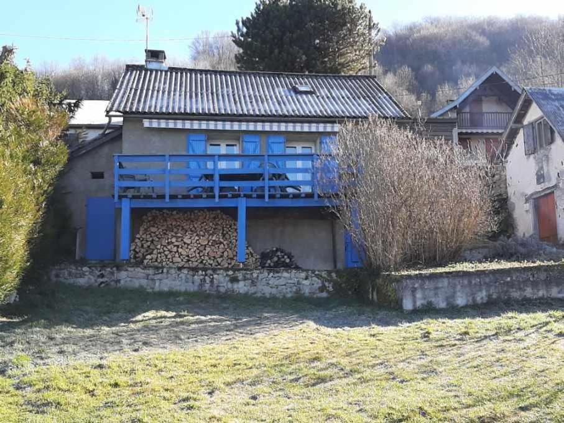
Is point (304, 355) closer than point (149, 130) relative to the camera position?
Yes

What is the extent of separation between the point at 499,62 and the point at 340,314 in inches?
2349

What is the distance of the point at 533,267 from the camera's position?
11.2 m

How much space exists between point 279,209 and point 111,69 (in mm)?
50239

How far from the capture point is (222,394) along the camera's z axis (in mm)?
6262

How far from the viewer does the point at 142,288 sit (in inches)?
484

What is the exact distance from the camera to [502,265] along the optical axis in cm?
1175

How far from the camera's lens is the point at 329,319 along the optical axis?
405 inches

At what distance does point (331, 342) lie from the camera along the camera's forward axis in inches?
324

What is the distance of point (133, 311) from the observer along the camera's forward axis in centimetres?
1055

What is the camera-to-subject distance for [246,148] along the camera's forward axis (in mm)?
15703

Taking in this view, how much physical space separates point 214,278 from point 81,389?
20.3 ft

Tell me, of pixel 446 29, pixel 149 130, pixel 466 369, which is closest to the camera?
pixel 466 369

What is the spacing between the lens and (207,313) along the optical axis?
420 inches

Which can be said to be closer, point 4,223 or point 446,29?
point 4,223

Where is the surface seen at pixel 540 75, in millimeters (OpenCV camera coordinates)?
(16120, -8467, 35562)

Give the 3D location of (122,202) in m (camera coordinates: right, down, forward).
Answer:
(-3.74, -0.21, 13.41)

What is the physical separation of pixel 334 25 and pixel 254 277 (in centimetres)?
1917

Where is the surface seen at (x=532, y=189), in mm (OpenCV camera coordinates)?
(8227, -725, 18734)

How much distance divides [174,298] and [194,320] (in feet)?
6.41

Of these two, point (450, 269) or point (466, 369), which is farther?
point (450, 269)

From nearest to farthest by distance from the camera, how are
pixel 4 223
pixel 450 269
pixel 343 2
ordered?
pixel 4 223, pixel 450 269, pixel 343 2

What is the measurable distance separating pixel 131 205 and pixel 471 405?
9.76 metres
